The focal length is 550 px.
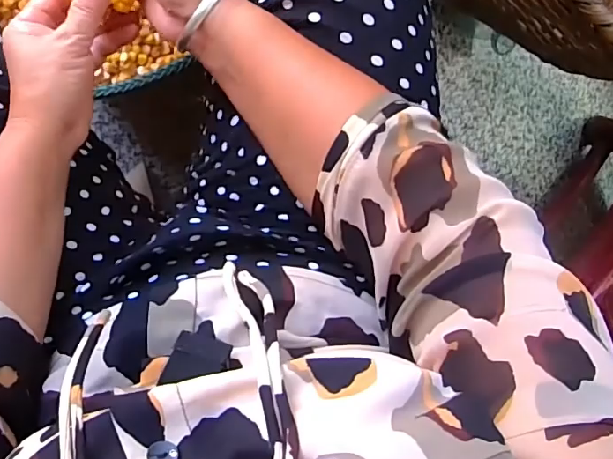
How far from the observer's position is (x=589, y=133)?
906 mm

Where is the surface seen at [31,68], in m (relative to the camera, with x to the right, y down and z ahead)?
(-0.161, -0.095, 0.282)

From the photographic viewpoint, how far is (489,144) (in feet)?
2.776

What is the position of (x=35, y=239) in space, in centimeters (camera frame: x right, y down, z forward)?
(-15.6, 0.9, 29.0)

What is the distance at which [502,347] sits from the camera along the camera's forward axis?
0.222 metres

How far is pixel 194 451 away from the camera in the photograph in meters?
0.203

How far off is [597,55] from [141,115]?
1.770 ft

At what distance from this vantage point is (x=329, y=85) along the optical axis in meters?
0.297

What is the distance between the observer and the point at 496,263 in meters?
0.256

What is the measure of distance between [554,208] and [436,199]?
73.4 cm

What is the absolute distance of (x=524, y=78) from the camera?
0.830 meters

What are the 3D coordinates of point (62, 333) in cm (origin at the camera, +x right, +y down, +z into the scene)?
(-15.1, 7.2, 32.2)

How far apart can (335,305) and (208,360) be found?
0.085 metres

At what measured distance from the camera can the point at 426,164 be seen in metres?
0.281

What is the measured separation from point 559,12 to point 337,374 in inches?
13.68

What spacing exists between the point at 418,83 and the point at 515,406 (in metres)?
0.225

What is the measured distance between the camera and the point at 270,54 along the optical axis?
29.8 centimetres
